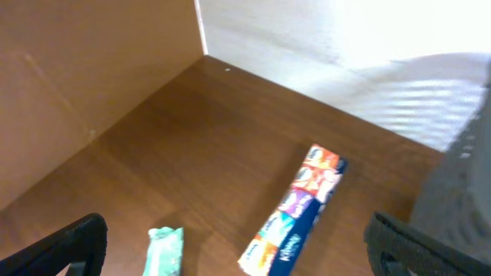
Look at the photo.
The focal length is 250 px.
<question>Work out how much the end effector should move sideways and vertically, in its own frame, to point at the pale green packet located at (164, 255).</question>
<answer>Left: 13.3 centimetres, then down: 27.8 centimetres.</answer>
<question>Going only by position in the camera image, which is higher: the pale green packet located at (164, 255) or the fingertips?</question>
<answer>The fingertips.</answer>
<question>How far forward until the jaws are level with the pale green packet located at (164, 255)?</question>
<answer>~20.8 centimetres.</answer>
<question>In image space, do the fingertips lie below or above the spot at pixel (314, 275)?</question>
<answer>Above.</answer>
